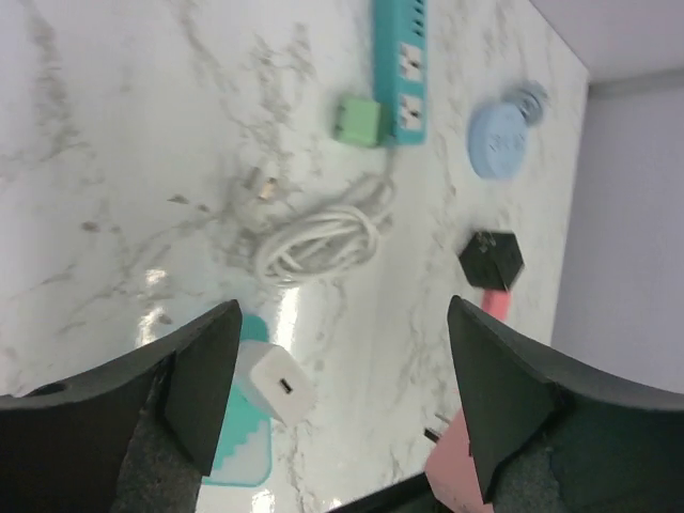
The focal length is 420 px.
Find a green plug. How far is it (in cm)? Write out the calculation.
Position in the image: (361, 125)
Edge pixels: (337, 118), (388, 126)
Apparent size = sqrt((388 - 337)**2 + (126 - 118)**2) = 52 px
True size ~ 4.9 cm
Distance = focal length * true size / apparent size = 420 * 4.9 / 52 = 39.6 cm
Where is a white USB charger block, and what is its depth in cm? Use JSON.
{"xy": [274, 384], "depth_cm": 28.2}
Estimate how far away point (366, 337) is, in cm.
46.8
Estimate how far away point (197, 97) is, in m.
0.313
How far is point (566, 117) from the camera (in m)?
0.771
